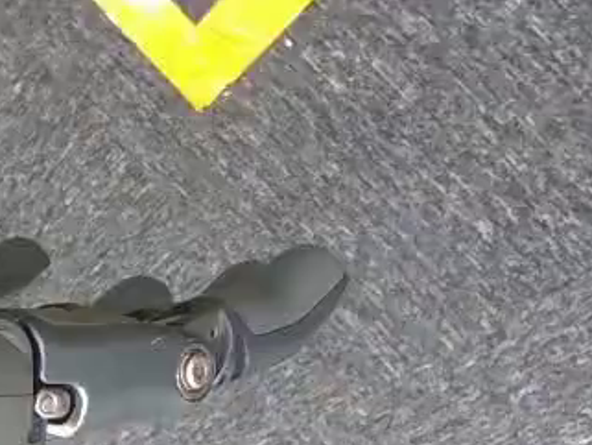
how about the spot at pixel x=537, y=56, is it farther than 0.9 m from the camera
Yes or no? No.
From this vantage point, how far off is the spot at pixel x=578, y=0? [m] About 0.572 m.
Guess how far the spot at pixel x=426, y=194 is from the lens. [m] About 0.660 m.
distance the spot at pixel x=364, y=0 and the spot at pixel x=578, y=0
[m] About 0.140 m.
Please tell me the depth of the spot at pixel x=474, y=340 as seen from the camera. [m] About 0.702 m.
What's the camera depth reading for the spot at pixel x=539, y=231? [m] About 0.649 m.
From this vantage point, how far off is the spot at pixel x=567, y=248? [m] About 0.648 m.
